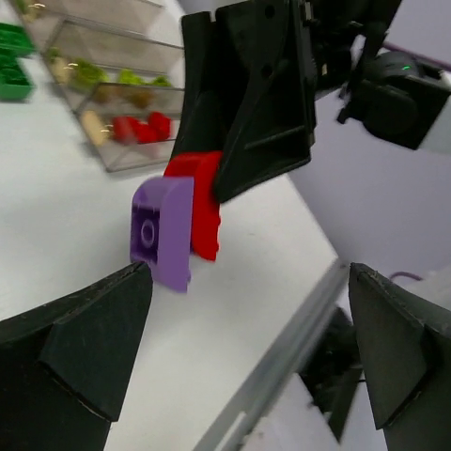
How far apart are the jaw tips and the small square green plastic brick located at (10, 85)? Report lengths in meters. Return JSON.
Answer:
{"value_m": 0.360}
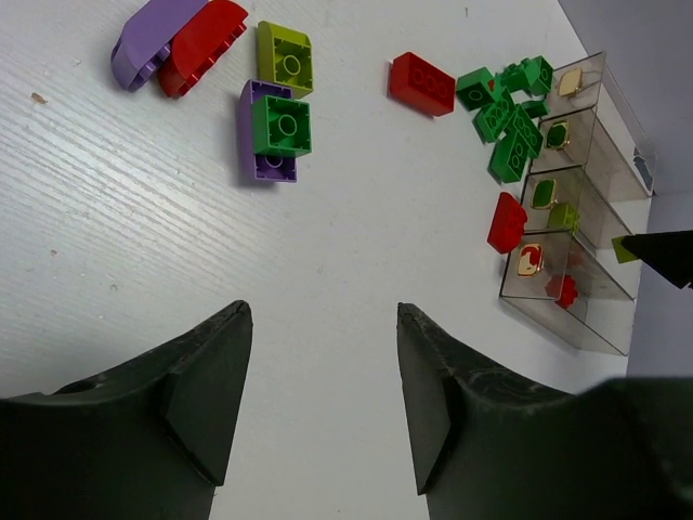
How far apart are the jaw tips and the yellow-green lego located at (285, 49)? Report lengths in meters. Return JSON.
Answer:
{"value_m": 0.216}
